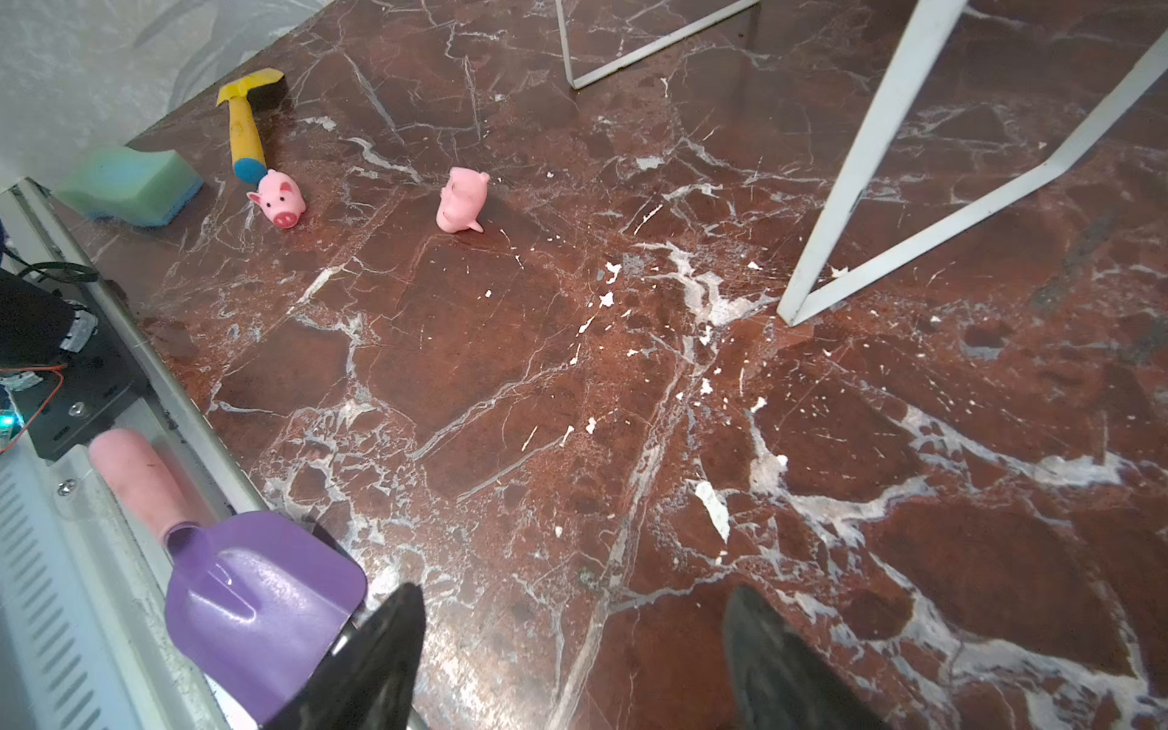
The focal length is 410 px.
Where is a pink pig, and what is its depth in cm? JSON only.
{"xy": [277, 199], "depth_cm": 33.8}
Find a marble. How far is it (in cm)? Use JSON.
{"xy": [493, 399], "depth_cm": 25.0}
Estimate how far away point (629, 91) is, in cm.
36.4
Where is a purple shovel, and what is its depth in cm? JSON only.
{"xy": [265, 594], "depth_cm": 20.0}
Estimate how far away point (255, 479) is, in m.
0.25
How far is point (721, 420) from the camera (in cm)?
22.2
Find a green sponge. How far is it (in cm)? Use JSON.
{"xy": [135, 186], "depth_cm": 36.6}
